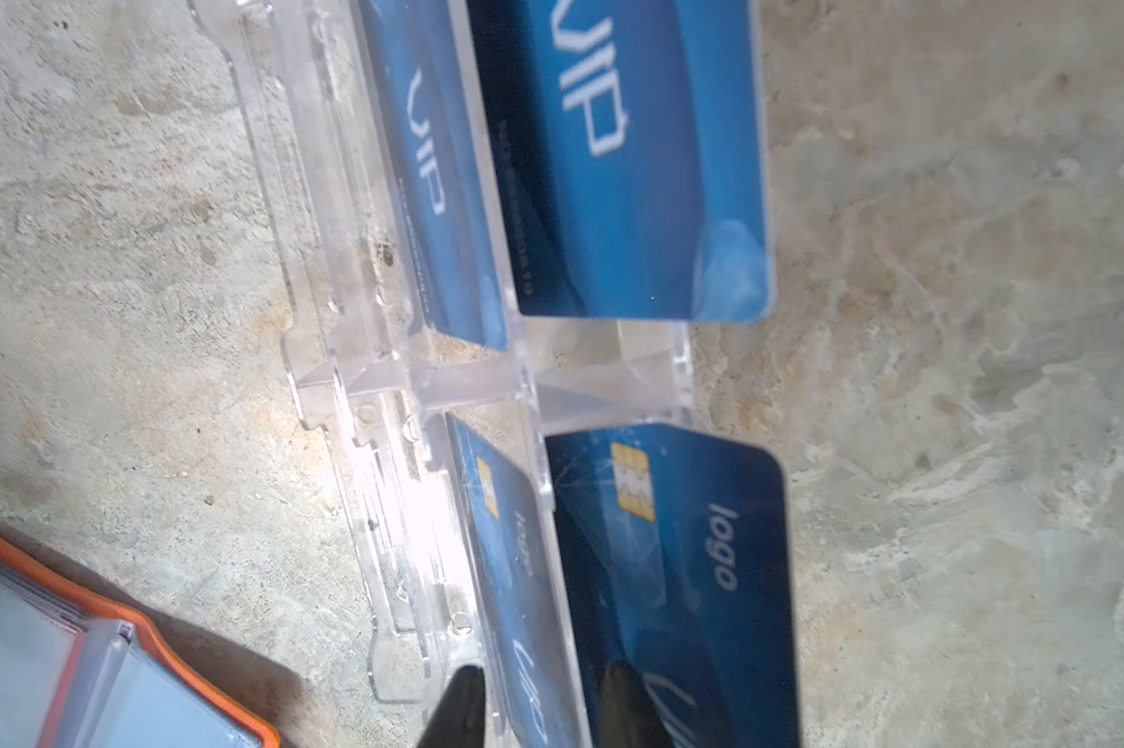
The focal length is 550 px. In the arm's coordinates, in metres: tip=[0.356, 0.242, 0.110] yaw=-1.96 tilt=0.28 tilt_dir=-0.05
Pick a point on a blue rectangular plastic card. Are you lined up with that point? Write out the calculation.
Blue rectangular plastic card: pixel (667, 499)
Where the gripper would land: (554, 482)
Error right in the picture: about 0.021 m
Error up in the picture: about 0.036 m, ignoring height (the point only appears below the landing spot because of the viewpoint)
Picture right, in the arm's axes = (cos(yaw), sin(yaw)) = (cos(-1.96), sin(-1.96)) = (-0.379, -0.925)
Picture up, in the arm's axes = (-sin(yaw), cos(yaw)) = (0.925, -0.379)
Move = error right * picture right + error up * picture up = 0.021 * (-0.379, -0.925) + 0.036 * (0.925, -0.379) = (0.025, -0.033) m
Goal = tip + move = (0.356, 0.242) + (0.025, -0.033) = (0.381, 0.209) m
Distance to move = sqrt(0.025^2 + (-0.033)^2) = 0.041 m
Lined up (within 0.02 m)? 0.041 >= 0.02, so no
